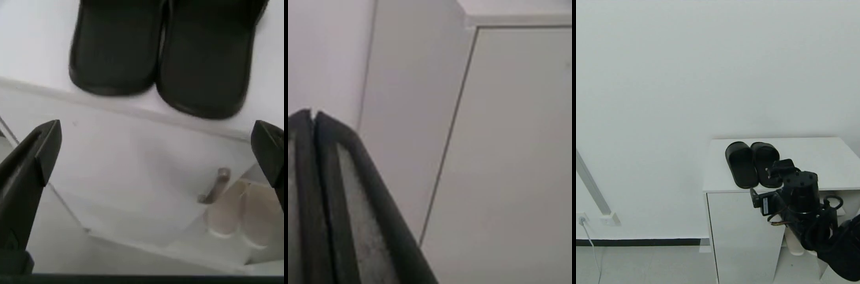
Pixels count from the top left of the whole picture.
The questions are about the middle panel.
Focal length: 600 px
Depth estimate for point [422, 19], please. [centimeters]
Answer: It's about 62.4 centimeters away.
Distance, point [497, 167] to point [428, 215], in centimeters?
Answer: Best guess: 8.7 centimeters.
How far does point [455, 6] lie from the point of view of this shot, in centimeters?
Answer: About 53.0 centimeters.
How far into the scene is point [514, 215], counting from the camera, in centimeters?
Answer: The depth is 68.7 centimeters.
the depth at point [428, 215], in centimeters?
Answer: 64.5 centimeters, roughly.
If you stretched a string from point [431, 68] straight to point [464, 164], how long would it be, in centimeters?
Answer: roughly 9.9 centimeters
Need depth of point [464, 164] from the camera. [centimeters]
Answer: 60.8 centimeters or so.
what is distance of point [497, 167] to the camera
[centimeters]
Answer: That's 62.8 centimeters.
